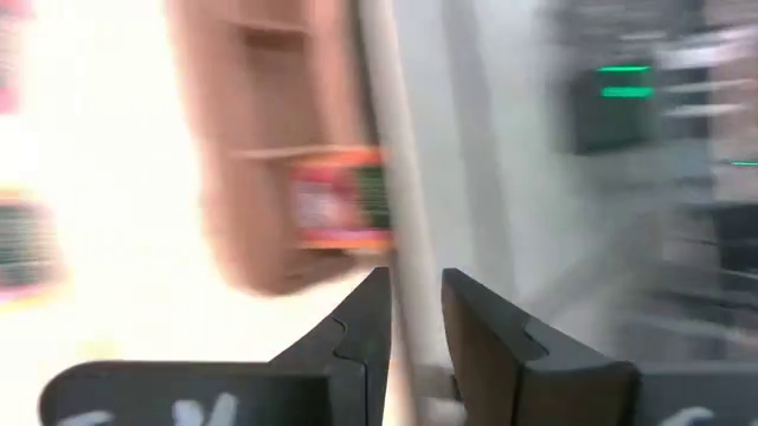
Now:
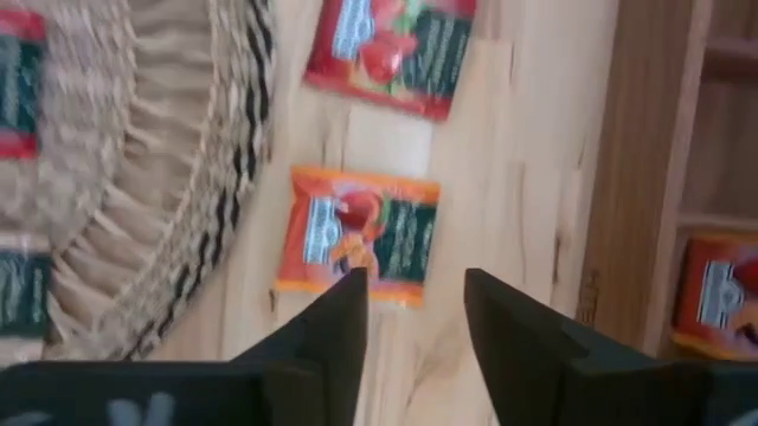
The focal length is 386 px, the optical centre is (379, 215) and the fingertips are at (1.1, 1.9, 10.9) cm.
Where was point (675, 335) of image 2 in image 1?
[302, 242]
